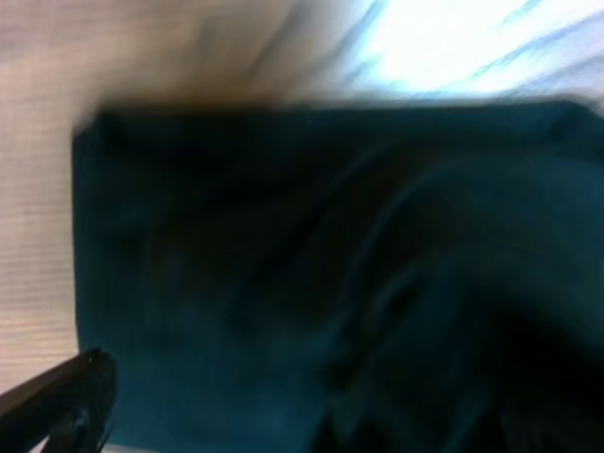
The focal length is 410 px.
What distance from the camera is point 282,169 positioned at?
0.551 ft

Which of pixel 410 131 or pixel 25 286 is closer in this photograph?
pixel 410 131

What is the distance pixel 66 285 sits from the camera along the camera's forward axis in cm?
20.1

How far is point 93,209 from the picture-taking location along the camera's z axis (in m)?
0.179

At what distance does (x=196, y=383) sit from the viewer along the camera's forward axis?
18.9cm

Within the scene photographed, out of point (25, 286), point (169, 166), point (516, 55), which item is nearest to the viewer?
point (516, 55)

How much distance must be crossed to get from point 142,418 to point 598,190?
0.221 m

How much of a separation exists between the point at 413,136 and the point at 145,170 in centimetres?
11.1

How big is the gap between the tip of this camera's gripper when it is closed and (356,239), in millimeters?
79

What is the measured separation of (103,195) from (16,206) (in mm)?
45

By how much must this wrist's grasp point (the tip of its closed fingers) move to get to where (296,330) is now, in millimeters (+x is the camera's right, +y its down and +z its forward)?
(-4, 11, 82)

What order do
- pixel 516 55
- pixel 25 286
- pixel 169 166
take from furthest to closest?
pixel 25 286 > pixel 169 166 > pixel 516 55

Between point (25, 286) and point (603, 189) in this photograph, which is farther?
point (25, 286)

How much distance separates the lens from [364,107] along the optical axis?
15.8 centimetres

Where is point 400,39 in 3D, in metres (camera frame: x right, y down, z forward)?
(0.036, -0.068, 0.148)

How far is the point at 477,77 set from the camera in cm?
15.1

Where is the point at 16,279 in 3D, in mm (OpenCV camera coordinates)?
(-140, 26, 202)

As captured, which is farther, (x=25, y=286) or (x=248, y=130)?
(x=25, y=286)

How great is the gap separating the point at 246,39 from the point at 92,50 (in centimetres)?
6.0

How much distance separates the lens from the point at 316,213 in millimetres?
169

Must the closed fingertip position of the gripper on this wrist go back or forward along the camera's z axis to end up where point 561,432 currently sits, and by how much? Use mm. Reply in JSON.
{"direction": "back", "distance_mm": 23}

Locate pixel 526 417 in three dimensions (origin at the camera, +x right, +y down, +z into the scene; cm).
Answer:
(4.7, 4.0, 8.3)

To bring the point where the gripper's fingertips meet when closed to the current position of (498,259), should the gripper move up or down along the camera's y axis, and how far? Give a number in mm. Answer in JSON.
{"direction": "up", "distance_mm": 22}

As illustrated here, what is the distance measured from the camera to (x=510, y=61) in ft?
0.485

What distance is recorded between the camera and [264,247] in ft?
0.563

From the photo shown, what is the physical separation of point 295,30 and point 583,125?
0.115m

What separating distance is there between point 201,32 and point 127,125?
0.158 ft
